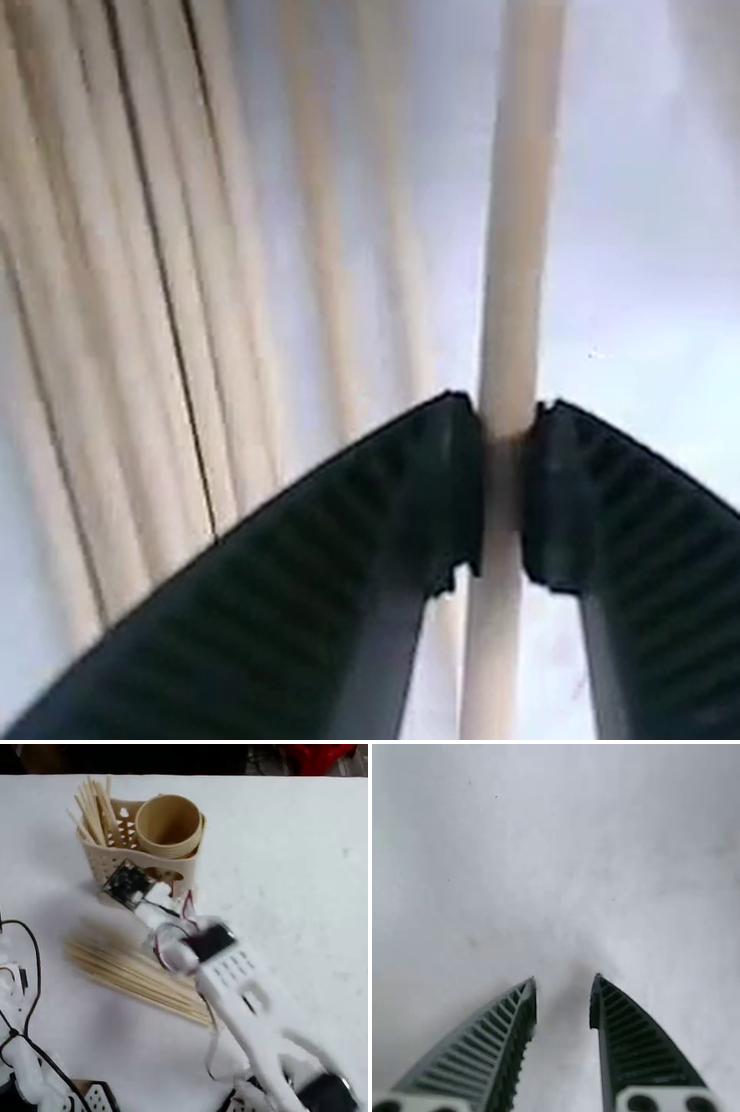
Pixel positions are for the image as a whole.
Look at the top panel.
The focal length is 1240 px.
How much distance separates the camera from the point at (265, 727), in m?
0.094
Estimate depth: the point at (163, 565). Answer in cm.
21.3
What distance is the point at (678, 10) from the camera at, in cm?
21.1
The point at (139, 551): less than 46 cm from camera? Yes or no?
yes
